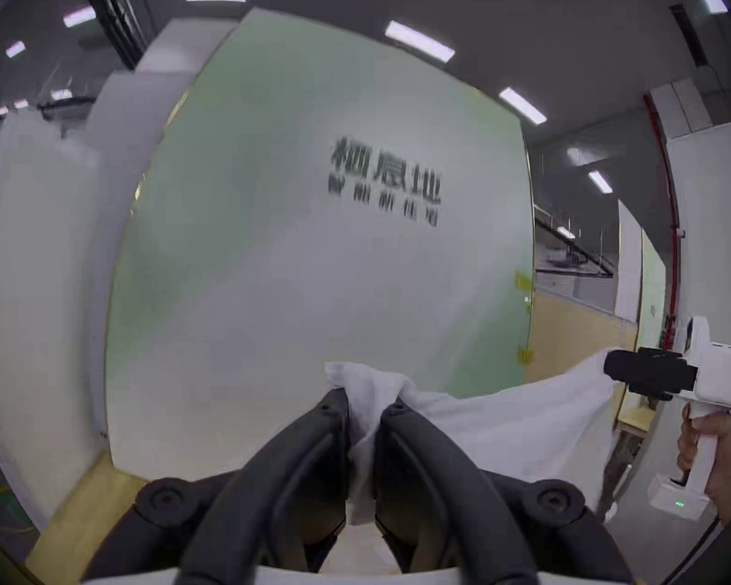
[request] Please compute the straight-line distance between the surface at (295, 319) and the surface at (349, 51).
A: 64in
B: 32in
[reply] B
[request] Please compute the straight-line distance between the surface at (344, 118) and the surface at (262, 204).
A: 13in
B: 3in
C: 5in
D: 8in
[reply] A
[request] Please compute the straight-line distance between the surface at (590, 283) and the surface at (345, 339).
A: 322in
B: 168in
[reply] A
[request] Find the distance between the surface at (344, 118) and the camera.
A: 6in
B: 11in
C: 23in
D: 3in
[reply] C
[request] Could you estimate how far the surface at (262, 204) is from the camera?
A: 35in
B: 108in
C: 20in
D: 62in
[reply] C
[request] what depth is the surface at (298, 334) at
A: 21in
B: 40in
[reply] A
[request] quick q: the surface at (349, 51) under 10in from the cam?
A: No
B: Yes
[reply] A
